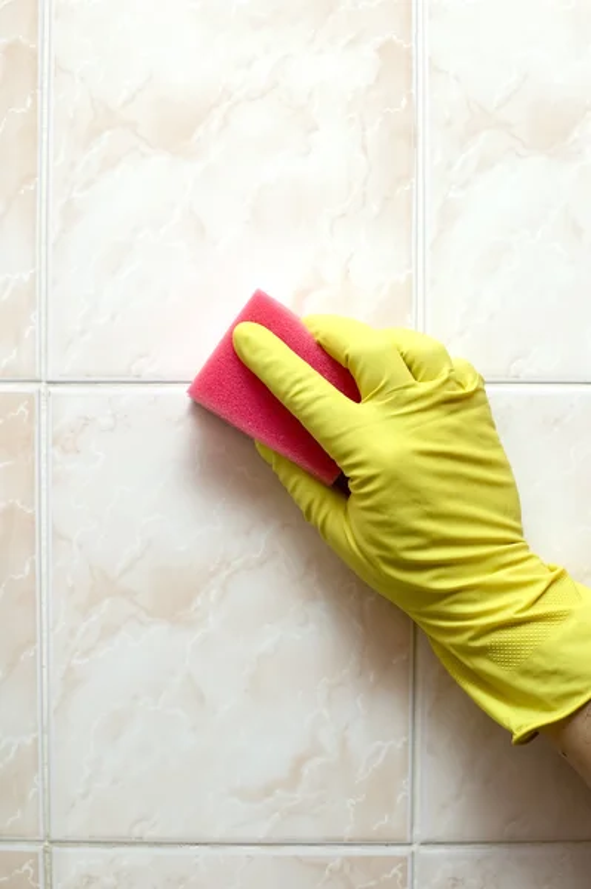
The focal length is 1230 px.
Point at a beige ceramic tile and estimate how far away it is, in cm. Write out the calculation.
Location: (211, 645)
Endpoints: (86, 391), (317, 840)
Size in the image = sqrt((317 - 86)**2 + (840 - 391)**2) = 505 px
Physical size ~ 27.7 cm
Distance from the camera = focal length * physical size / size in the image = 1230 * 27.7 / 505 = 67.5 cm
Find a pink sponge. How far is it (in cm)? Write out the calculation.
Location: (258, 399)
Endpoints: (236, 319), (326, 483)
Size in the image = sqrt((326 - 236)**2 + (483 - 319)**2) = 187 px
Physical size ~ 9.8 cm
Distance from the camera = focal length * physical size / size in the image = 1230 * 9.8 / 187 = 64.5 cm
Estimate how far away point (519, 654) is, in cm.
62.2
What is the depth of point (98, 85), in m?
0.669
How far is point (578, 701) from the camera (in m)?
0.613
